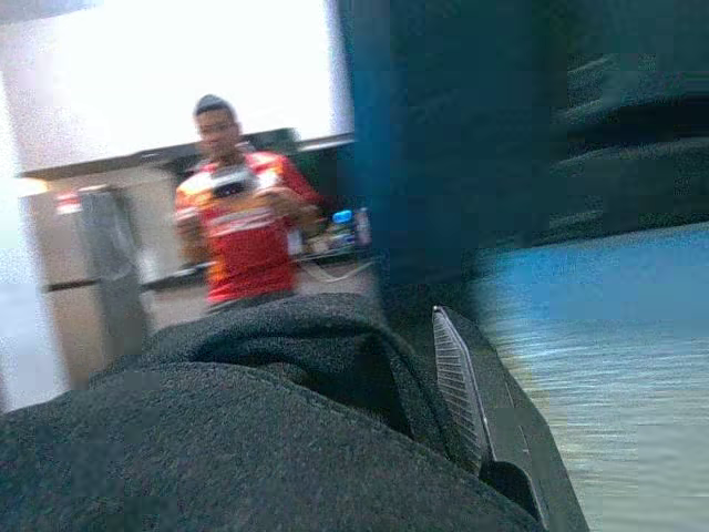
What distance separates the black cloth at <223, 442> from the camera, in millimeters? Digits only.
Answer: 63
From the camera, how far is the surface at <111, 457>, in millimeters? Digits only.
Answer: 63
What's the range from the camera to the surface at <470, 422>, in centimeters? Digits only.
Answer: 7.7
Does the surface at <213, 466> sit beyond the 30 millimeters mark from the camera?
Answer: yes
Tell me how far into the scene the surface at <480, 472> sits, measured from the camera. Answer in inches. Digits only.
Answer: 2.8
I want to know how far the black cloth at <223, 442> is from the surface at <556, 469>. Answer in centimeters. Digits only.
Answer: 5.1
